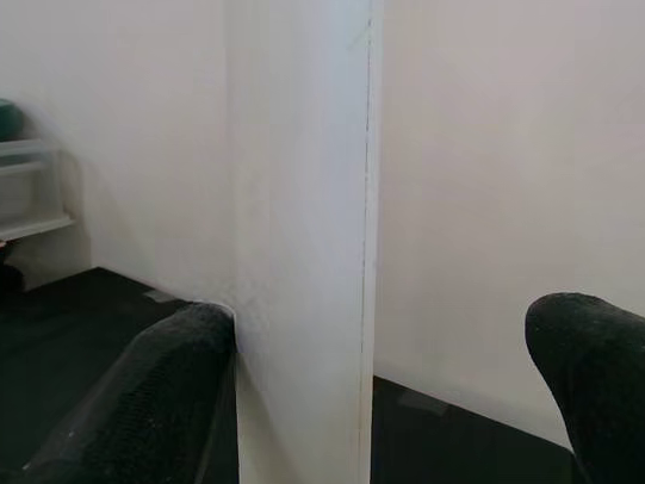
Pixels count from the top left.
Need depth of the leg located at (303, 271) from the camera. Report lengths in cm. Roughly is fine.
9 cm
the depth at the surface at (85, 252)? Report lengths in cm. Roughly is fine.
85 cm
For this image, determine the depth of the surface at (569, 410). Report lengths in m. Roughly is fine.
0.08 m
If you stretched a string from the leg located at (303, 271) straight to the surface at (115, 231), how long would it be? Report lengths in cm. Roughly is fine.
80 cm
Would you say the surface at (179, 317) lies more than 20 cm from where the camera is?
no
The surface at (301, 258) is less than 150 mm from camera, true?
yes
